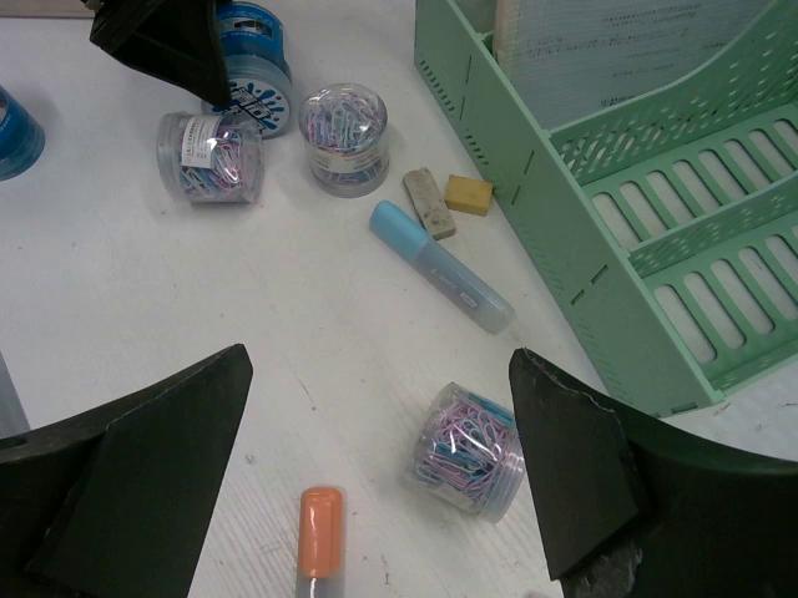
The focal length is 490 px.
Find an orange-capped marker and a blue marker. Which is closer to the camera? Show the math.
Orange-capped marker: at (319, 560), depth: about 26.1 cm
Blue marker: at (394, 227), depth: about 33.0 cm
Compare the depths: 26.1 < 33.0
Closer to the camera: orange-capped marker
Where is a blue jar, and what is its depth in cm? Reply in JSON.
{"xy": [20, 131], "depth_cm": 35.4}
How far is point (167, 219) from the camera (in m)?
0.353
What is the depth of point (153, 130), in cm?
38.1
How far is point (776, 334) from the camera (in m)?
0.318
